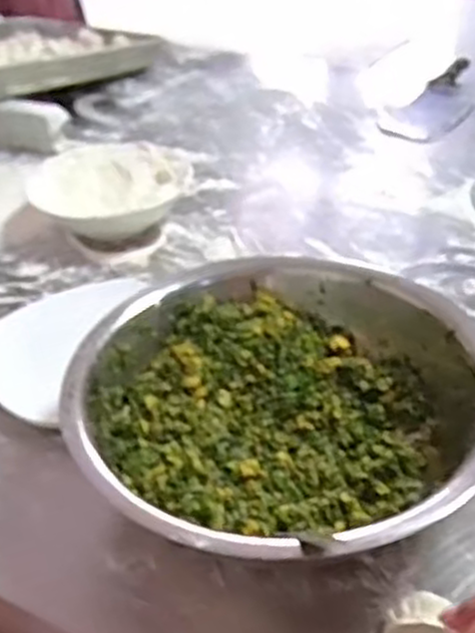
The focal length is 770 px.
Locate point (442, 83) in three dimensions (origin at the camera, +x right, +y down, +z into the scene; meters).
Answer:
(0.290, -0.330, 1.100)

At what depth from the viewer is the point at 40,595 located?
1.542ft

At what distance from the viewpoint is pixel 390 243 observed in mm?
789

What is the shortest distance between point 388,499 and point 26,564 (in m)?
0.242

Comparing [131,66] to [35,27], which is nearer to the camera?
[131,66]

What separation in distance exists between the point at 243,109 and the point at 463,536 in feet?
2.463

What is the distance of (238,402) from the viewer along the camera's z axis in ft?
1.873

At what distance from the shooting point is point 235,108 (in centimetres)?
109.2

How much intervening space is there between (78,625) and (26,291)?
0.376 meters

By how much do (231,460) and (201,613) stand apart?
0.106 meters

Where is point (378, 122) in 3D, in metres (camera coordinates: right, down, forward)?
(0.194, -0.267, 1.069)

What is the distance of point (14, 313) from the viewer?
69.9 centimetres

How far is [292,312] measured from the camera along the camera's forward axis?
24.63 inches

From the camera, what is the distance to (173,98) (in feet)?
3.700

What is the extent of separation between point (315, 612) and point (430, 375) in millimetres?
195

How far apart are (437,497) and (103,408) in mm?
226

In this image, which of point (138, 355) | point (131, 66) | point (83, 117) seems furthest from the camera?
point (131, 66)

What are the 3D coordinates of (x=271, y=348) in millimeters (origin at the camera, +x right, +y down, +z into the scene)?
(26, 24, 585)

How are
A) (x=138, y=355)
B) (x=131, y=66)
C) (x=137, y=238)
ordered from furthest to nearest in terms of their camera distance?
1. (x=131, y=66)
2. (x=137, y=238)
3. (x=138, y=355)

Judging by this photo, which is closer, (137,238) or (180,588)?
(180,588)

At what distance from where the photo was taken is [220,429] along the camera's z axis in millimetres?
531

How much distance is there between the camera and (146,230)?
0.828m
